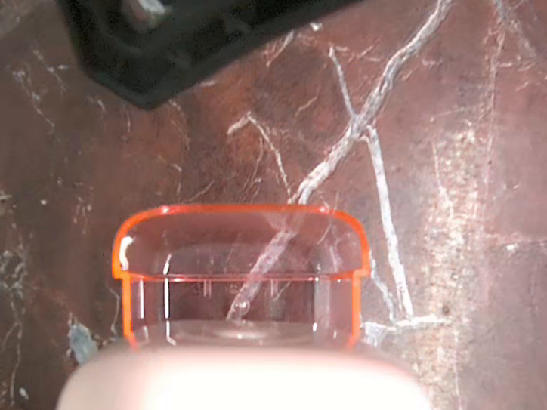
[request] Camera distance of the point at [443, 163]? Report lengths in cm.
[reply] 15.4 cm
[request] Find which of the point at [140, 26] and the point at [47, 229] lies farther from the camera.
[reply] the point at [47, 229]
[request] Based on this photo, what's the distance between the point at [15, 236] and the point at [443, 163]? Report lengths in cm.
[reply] 12.5 cm
